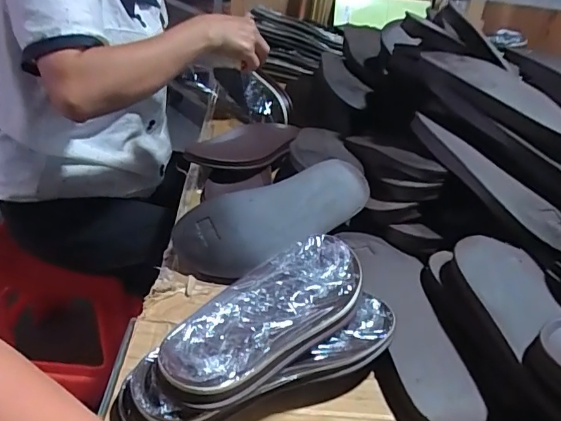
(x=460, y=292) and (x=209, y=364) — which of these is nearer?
(x=209, y=364)

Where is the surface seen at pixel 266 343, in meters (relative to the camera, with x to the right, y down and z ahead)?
(-0.010, 0.089, 0.315)

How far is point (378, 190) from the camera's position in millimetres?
511

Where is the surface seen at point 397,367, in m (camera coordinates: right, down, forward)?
(0.093, 0.125, 0.377)

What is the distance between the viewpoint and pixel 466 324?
1.280 ft

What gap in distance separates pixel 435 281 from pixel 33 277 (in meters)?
0.837

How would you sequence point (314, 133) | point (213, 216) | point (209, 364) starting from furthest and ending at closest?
point (314, 133) → point (213, 216) → point (209, 364)

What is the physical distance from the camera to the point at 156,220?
0.872 m

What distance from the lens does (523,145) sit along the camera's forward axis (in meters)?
0.459

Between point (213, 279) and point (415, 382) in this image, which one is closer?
point (415, 382)

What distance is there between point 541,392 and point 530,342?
34 mm

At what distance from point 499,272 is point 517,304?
36 millimetres

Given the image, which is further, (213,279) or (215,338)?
(213,279)

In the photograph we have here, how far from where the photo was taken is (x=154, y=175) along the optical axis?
936 mm

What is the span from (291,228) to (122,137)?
52.8cm

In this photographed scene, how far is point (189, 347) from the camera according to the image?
314mm

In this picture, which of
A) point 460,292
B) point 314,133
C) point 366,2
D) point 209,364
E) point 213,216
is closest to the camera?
point 209,364

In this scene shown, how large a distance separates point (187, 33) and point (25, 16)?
0.723 ft

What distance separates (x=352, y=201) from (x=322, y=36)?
0.631 meters

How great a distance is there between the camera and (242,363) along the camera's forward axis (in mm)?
304

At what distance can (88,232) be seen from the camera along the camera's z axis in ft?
2.727

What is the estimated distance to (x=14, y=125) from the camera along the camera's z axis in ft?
2.609

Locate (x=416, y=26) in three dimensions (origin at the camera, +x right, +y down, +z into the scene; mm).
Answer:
(164, -221, 578)
